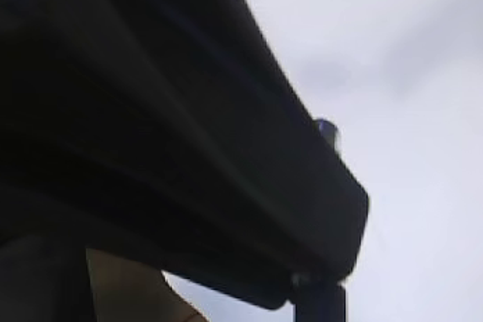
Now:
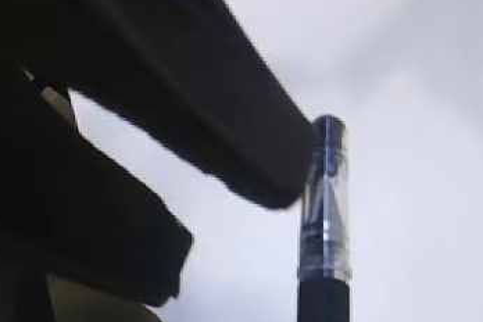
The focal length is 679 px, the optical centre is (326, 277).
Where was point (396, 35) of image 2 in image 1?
[456, 31]
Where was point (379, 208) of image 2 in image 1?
[435, 212]
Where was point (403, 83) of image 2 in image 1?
[462, 82]
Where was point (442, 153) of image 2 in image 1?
out of view
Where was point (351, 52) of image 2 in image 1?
[408, 47]
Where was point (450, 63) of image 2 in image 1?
out of view
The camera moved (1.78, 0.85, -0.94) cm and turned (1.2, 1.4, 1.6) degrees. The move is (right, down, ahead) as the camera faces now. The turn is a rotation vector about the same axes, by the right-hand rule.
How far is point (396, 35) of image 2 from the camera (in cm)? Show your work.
Match in image 1: (456, 31)
Lens distortion: small
With the camera's turn undone = (456, 31) rotated by (-1.2, -1.4, -1.6) degrees = (431, 45)
Shift in x = 431 - 396 = 35 px
Pixels from centre = 431 - 326 = 105 px
Depth = (focal length · move right - pixels from centre · move ahead) / shift = (679 · 1.78 - 105 · (-0.94)) / 35 = (1208.62 - (-98.7)) / 35 = 1307.32 / 35 = 37.4 cm
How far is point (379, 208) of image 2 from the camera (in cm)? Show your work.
Match in image 1: (435, 212)
Lens distortion: small
With the camera's turn undone = (435, 212) rotated by (-1.2, -1.4, -1.6) degrees = (416, 224)
Shift in x = 416 - 379 = 37 px
Pixels from centre = 416 - 326 = 90 px
Depth = (focal length · move right - pixels from centre · move ahead) / shift = (679 · 1.78 - 90 · (-0.94)) / 37 = (1208.62 - (-84.6)) / 37 = 1293.22 / 37 = 35.0 cm
